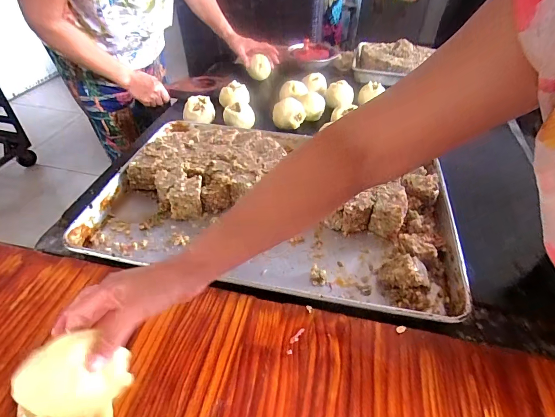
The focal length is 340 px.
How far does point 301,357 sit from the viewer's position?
0.40m

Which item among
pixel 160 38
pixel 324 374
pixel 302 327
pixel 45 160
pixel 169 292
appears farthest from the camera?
pixel 45 160

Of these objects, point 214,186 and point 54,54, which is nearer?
point 214,186

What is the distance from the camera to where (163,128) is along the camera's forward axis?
2.580 ft

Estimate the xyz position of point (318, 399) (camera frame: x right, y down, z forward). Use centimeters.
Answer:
(4.4, 20.5, 36.8)

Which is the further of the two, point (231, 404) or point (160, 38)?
point (160, 38)

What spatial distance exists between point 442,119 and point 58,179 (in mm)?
2142

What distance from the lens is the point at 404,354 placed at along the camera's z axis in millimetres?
408

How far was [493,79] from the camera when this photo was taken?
274 millimetres

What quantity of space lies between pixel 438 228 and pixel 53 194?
6.520ft

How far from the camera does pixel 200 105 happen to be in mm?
853

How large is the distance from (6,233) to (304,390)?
1.82 m

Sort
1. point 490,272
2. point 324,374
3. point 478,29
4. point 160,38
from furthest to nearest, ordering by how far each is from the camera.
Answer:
1. point 160,38
2. point 490,272
3. point 324,374
4. point 478,29

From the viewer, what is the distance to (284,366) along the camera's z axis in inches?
15.48

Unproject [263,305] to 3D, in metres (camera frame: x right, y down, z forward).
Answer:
(-0.019, 0.129, 0.455)

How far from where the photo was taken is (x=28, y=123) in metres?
2.08

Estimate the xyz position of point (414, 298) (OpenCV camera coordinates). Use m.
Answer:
(0.197, 0.129, 0.490)

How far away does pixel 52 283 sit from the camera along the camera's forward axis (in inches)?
18.41

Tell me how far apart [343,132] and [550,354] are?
1.419ft

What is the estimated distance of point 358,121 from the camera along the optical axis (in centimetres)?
32.5

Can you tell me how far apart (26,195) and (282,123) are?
1.66 m

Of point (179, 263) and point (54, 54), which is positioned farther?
point (54, 54)

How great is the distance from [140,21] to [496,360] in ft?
3.37
